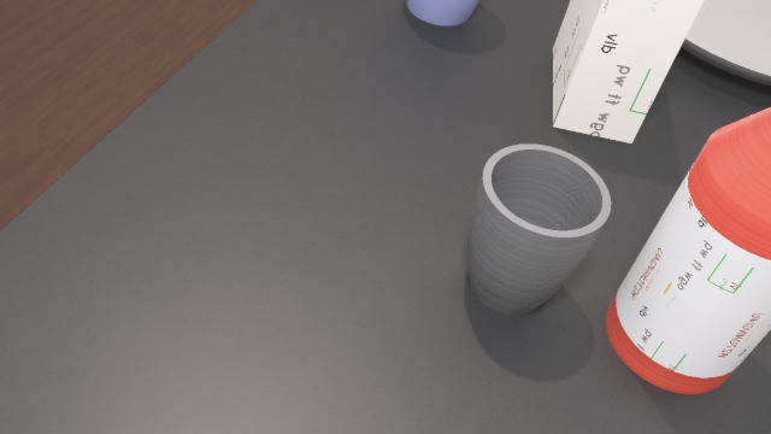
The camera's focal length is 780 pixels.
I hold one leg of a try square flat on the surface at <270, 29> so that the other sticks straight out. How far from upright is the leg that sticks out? 0 deg.
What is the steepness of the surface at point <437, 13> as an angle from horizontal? 76 deg.
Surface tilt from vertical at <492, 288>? 13 deg.
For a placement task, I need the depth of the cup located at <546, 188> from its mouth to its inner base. 64 mm.
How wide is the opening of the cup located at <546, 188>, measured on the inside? 52 mm.
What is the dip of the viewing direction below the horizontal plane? 46 deg.
